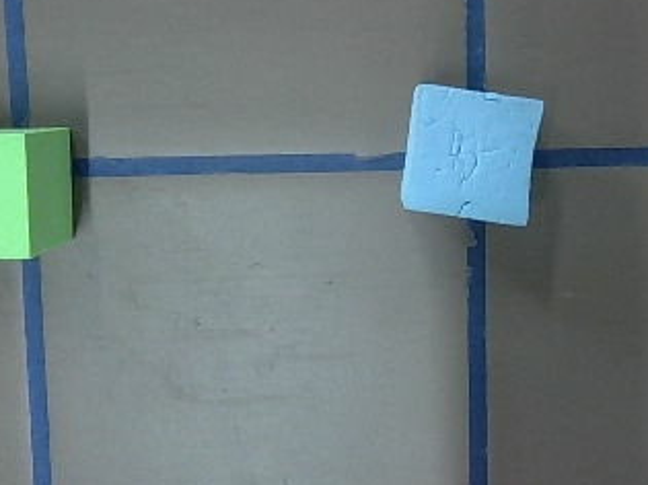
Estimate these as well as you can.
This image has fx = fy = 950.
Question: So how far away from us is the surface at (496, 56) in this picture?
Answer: Around 0.490 meters.

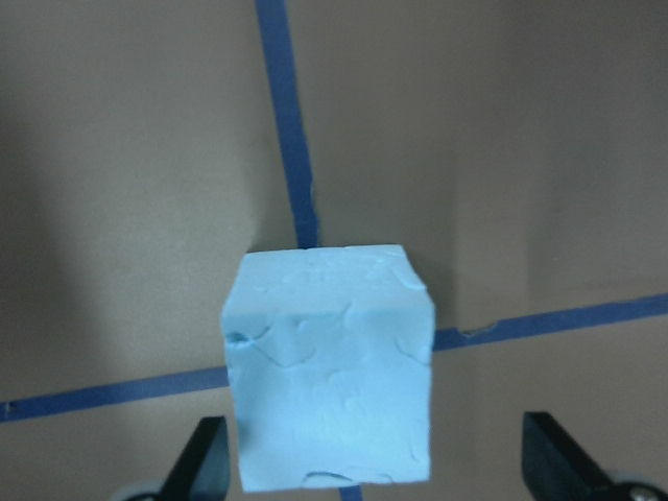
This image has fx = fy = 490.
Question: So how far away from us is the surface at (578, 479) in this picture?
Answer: Around 0.111 meters.

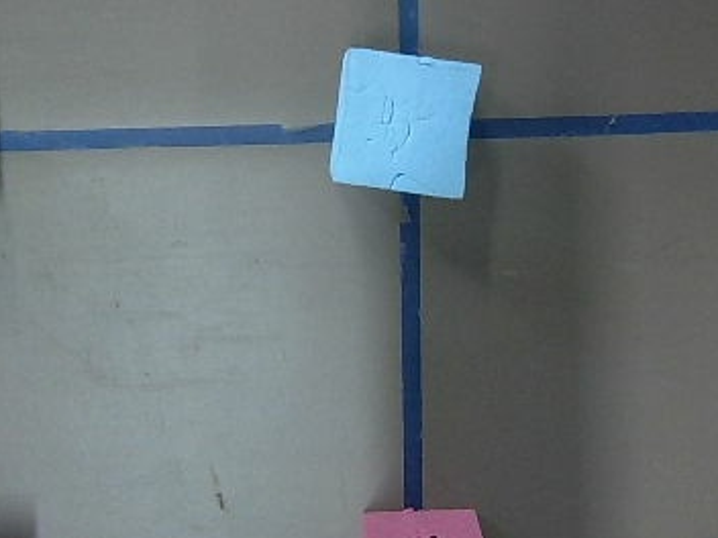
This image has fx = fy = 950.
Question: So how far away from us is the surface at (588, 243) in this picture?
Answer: Around 0.485 meters.

